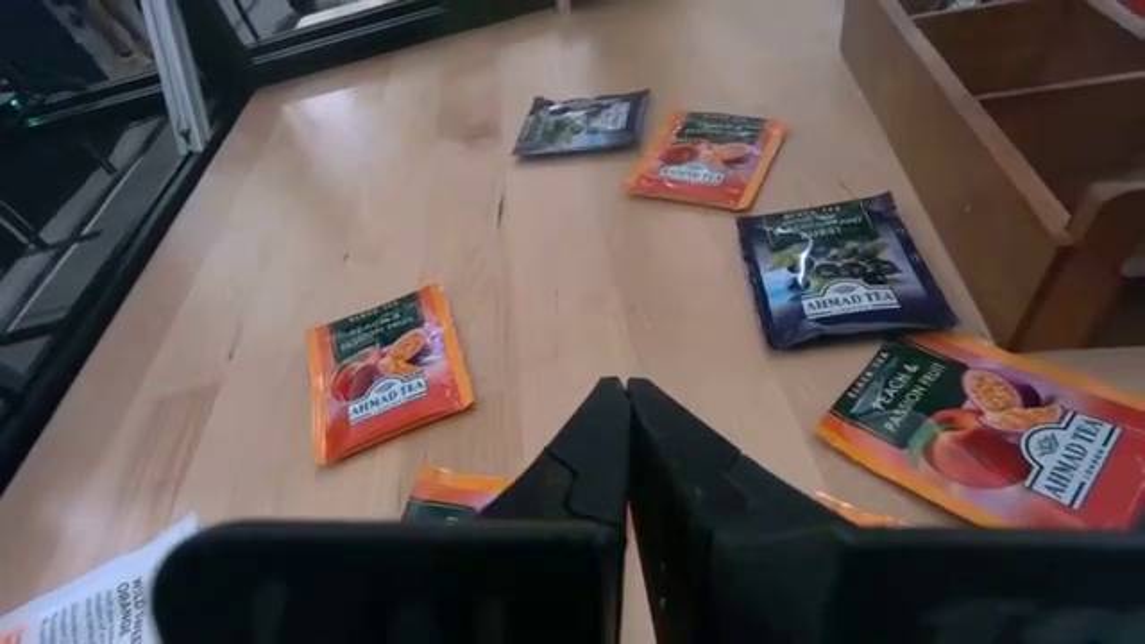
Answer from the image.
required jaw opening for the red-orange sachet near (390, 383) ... 64 millimetres
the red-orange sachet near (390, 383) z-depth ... 238 millimetres
